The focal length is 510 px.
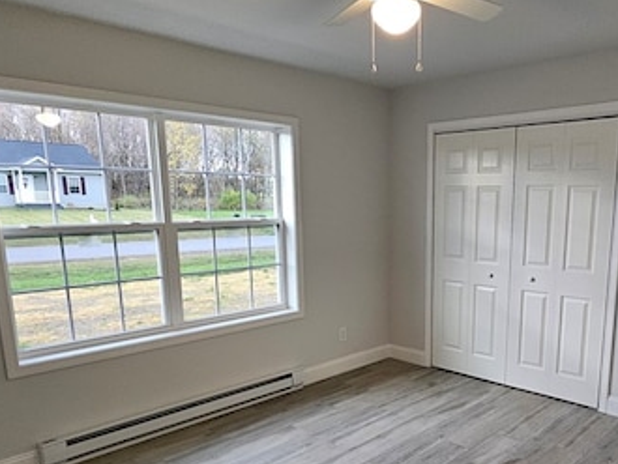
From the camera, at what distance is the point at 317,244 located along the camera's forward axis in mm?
4296

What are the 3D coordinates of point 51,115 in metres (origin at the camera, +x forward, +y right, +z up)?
(3.24, -1.37, 0.60)

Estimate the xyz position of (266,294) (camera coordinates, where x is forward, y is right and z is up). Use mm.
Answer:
(4146, -297, -524)

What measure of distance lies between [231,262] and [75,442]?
1525mm

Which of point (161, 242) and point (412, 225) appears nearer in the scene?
point (161, 242)

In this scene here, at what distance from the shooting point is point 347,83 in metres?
4.46

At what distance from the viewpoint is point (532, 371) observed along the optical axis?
12.1 ft

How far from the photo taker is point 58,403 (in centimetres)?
311

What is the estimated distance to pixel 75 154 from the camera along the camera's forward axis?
10.9 feet

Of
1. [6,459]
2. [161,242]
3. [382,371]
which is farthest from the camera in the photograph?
[382,371]

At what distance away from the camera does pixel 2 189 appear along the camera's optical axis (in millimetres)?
3058

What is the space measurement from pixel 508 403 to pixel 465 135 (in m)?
2.16

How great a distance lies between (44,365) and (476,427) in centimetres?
263

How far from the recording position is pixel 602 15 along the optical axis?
8.81ft

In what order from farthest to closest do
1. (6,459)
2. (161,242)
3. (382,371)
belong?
1. (382,371)
2. (161,242)
3. (6,459)

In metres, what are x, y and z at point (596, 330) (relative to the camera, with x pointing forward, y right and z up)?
(3.30, 2.05, -0.69)

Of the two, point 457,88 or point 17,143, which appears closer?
point 17,143

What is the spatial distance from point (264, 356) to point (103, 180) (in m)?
1.63

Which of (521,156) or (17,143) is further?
(521,156)

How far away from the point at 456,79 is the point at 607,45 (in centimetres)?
122

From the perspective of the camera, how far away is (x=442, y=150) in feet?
14.3

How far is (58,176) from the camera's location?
324 centimetres

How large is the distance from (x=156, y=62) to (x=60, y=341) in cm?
176
